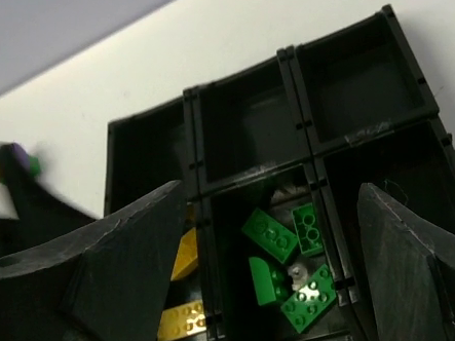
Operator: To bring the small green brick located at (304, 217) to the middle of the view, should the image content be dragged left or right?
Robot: left
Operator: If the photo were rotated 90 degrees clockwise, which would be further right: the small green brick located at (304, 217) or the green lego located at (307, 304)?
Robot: the small green brick
